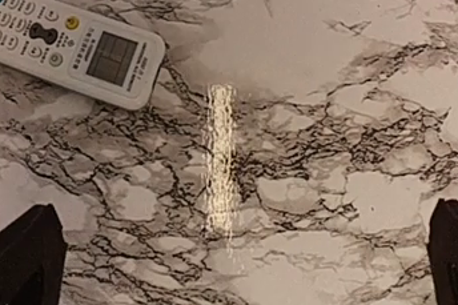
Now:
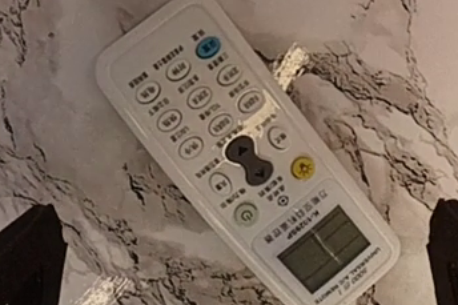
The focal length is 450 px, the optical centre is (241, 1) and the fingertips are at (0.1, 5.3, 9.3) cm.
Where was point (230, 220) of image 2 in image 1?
[50, 66]
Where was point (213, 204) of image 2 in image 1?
[36, 63]
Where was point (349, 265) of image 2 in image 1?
[133, 59]
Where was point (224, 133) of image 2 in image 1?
[24, 28]
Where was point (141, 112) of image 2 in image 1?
out of view
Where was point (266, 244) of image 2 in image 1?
[76, 69]
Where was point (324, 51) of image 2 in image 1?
out of view
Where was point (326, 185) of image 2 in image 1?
[90, 25]
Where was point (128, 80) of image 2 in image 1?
out of view
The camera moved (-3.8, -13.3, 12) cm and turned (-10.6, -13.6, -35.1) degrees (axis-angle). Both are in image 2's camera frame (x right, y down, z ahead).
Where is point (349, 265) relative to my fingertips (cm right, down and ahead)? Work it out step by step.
Match in image 1: (133, 59)
Lens distortion: too large to triangulate
Depth by eye ≈ 14.4 cm
Right of the camera ≈ 4.0 cm
Down from the camera ≈ 9.8 cm
Offset = (right, down, depth) - fingertips = (4.0, 9.8, 14.4) - (0.1, 5.3, 9.3) = (3.9, 4.5, 5.1) cm
Between the fingers? no
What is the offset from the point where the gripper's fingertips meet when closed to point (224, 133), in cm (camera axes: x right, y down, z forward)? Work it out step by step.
Match in image 1: (24, 28)
Lens distortion: large, but it has little effect on this depth
Corrected for the turn = (24, 28) rotated by (10.6, 13.6, 35.1) degrees = (181, -143)
Shift in y = -143 - 133 = -276 px
Pixels from centre = -143 - 1 = -144 px
Depth = (focal length × move down - pixels from centre × move ahead) / shift = (450 × (-13.3) - (-144) × 12) / (-276) = (-5985 - (-1728)) / (-276) = -4257 / (-276) = 15.4 cm
Right of the camera ≈ -0.6 cm
Down from the camera ≈ 4.7 cm
Offset = (right, down, depth) - fingertips = (-0.6, 4.7, 15.4) - (0.1, 5.3, 9.3) = (-0.7, -0.6, 6.1) cm
Between the fingers? no
